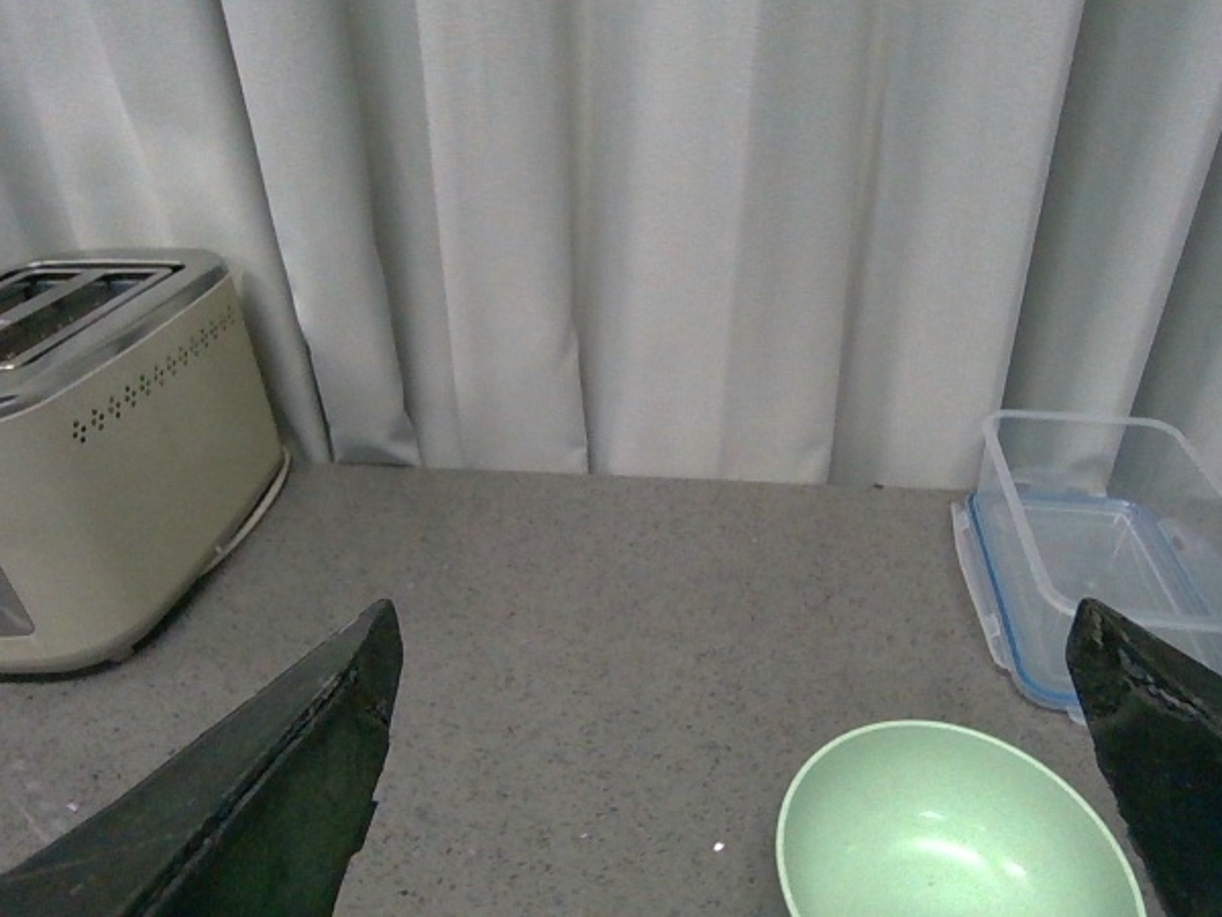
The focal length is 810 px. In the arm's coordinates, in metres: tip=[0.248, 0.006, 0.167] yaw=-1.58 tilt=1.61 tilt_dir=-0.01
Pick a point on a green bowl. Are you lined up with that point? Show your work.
Green bowl: pixel (960, 824)
Spot straight below the gripper: below the picture
Error right in the picture ~ 0.123 m
Error up in the picture ~ 0.165 m
Picture right, in the arm's axes = (cos(yaw), sin(yaw)) = (cos(-1.58), sin(-1.58)) = (-0.009, -1.000)
Picture up, in the arm's axes = (-sin(yaw), cos(yaw)) = (1.000, -0.009)
Move = error right * picture right + error up * picture up = 0.123 * (-0.009, -1.000) + 0.165 * (1.000, -0.009) = (0.164, -0.124) m
Goal = tip + move = (0.248, 0.006) + (0.164, -0.124) = (0.412, -0.118) m
Length of the move = sqrt(0.164**2 + (-0.124)**2) = 0.206 m
Lined up (within 0.02 m)? 0.206 >= 0.02, so no
